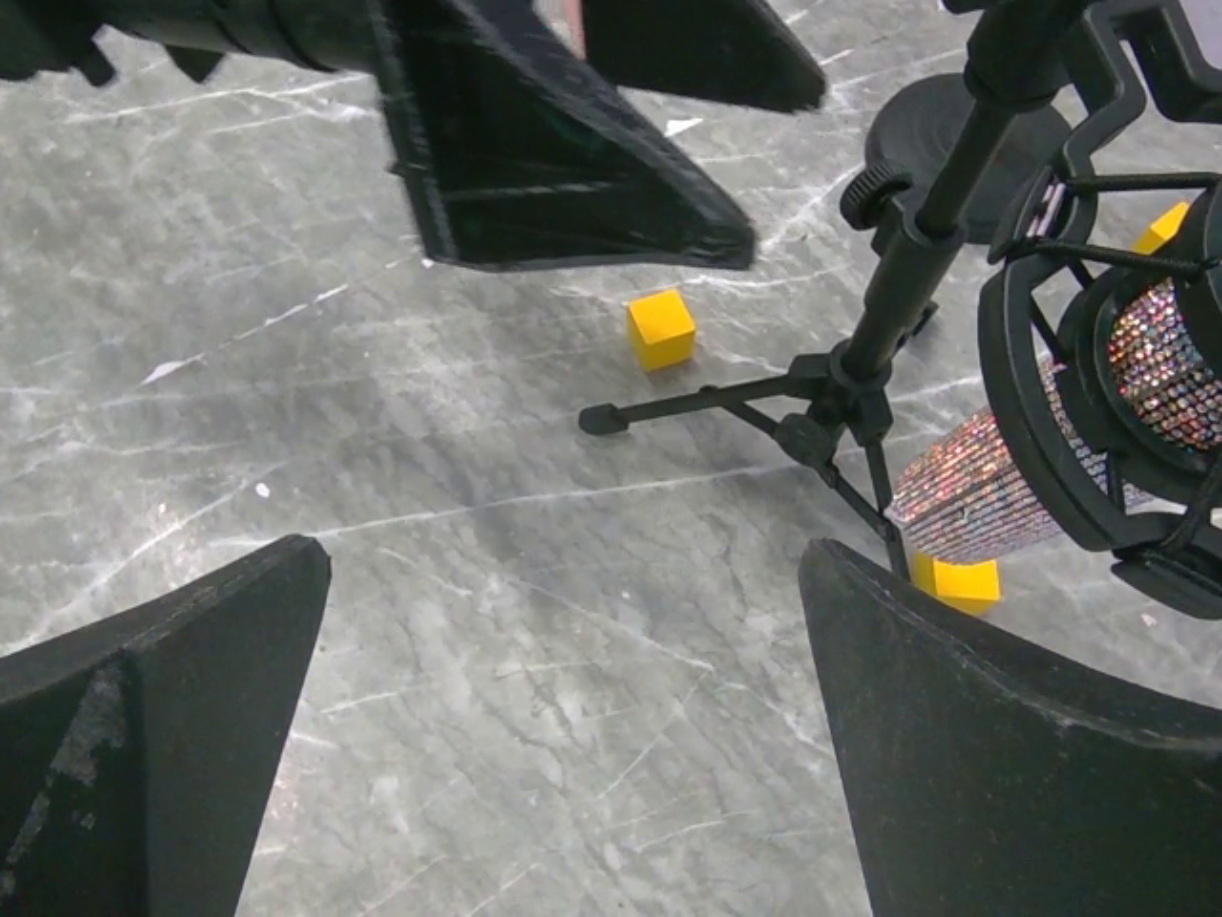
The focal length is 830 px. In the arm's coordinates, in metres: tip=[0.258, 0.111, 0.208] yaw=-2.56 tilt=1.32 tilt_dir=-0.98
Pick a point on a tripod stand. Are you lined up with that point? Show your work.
Tripod stand: pixel (833, 381)
Where the gripper would land, going straight down: (586, 719)
Gap right in the picture ≈ 0.091 m
Gap up in the picture ≈ 0.105 m
Picture right, in the arm's axes = (cos(yaw), sin(yaw)) = (cos(-2.56), sin(-2.56)) = (-0.836, -0.549)
Picture up, in the arm's axes = (-sin(yaw), cos(yaw)) = (0.549, -0.836)
Move = gap right × picture right + gap up × picture up = 0.091 × (-0.836, -0.549) + 0.105 × (0.549, -0.836) = (-0.018, -0.138) m
Target = tip + move = (0.258, 0.111) + (-0.018, -0.138) = (0.240, -0.027) m
Length of the move = √((-0.018)² + (-0.138)²) = 0.139 m
Lined up (within 0.02 m)? 0.139 ≥ 0.02, so no
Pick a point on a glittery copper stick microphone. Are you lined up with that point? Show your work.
Glittery copper stick microphone: pixel (969, 514)
Where the gripper would land, going straight down: (586, 719)
Gap right in the picture ≈ 0.106 m
Gap up in the picture ≈ 0.034 m
Picture right, in the arm's axes = (cos(yaw), sin(yaw)) = (cos(-2.56), sin(-2.56)) = (-0.836, -0.549)
Picture up, in the arm's axes = (-sin(yaw), cos(yaw)) = (0.549, -0.836)
Move = gap right × picture right + gap up × picture up = 0.106 × (-0.836, -0.549) + 0.034 × (0.549, -0.836) = (-0.070, -0.087) m
Target = tip + move = (0.258, 0.111) + (-0.070, -0.087) = (0.188, 0.024) m
Length of the move = √((-0.070)² + (-0.087)²) = 0.112 m
Lined up (within 0.02 m)? 0.112 ≥ 0.02, so no
